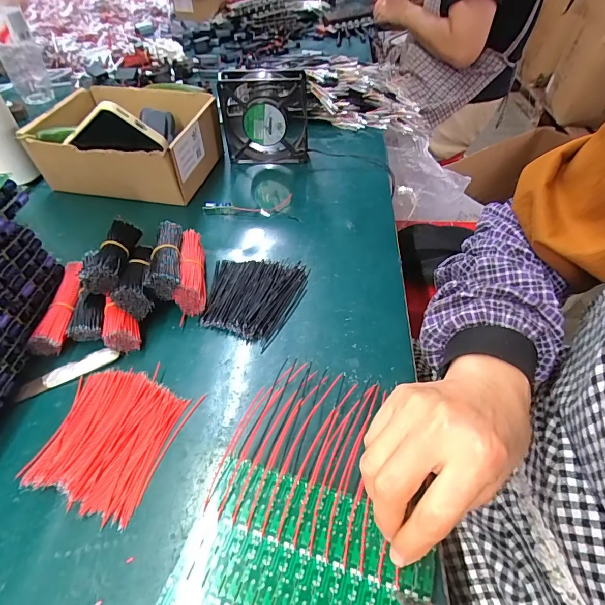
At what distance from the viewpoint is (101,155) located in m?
0.486

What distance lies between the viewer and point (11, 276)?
0.355 metres

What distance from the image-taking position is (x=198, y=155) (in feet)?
1.797

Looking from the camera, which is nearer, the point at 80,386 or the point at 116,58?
the point at 80,386

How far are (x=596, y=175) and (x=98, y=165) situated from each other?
20.81 inches

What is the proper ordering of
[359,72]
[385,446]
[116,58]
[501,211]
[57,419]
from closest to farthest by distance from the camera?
[385,446] → [57,419] → [501,211] → [359,72] → [116,58]

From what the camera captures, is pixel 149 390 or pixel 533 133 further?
pixel 533 133

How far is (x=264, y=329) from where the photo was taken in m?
0.380

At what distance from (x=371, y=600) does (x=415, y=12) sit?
1258 millimetres

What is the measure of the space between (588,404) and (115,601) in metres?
0.312

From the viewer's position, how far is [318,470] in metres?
0.278

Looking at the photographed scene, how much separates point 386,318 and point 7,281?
350 millimetres

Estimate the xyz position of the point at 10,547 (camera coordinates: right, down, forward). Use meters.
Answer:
(-0.198, 0.166, 0.265)

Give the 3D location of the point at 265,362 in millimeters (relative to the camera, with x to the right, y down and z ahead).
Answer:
(-34, 55, 360)

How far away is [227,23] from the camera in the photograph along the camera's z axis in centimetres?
108.4

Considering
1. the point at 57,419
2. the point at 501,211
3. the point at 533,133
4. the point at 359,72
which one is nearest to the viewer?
the point at 57,419

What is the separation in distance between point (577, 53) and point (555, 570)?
2.119 metres

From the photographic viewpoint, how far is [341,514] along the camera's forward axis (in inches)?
10.14

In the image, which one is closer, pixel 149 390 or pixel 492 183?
pixel 149 390

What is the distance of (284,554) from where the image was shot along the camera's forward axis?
0.243 m

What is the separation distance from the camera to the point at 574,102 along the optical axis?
65.48 inches

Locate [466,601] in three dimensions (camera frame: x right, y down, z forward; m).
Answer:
(0.130, 0.238, 0.311)

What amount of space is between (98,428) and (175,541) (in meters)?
0.110
